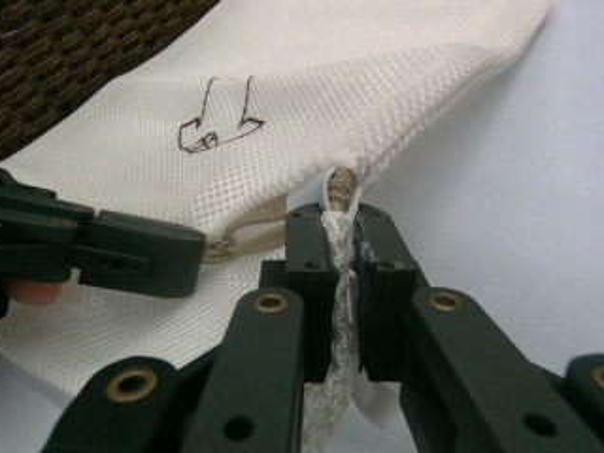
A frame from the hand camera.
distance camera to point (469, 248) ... 16 centimeters.
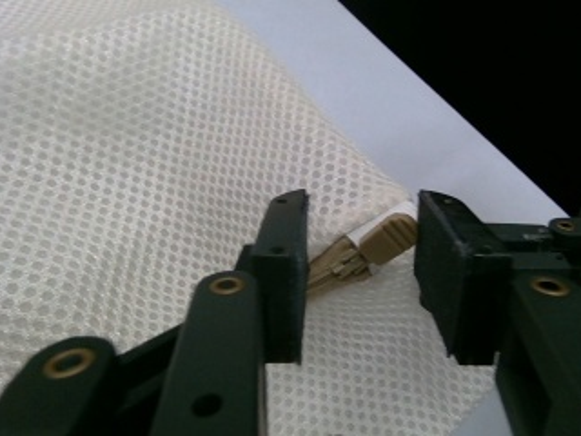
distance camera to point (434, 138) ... 24 centimeters.
